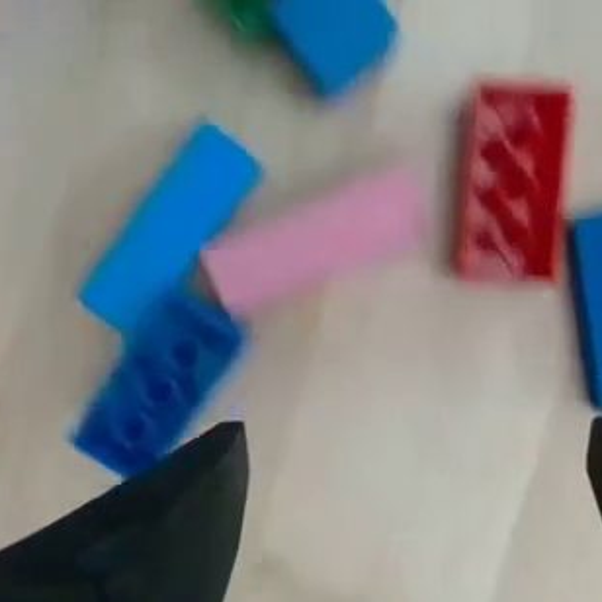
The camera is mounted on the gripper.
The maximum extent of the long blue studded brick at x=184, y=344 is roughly 6.6cm.
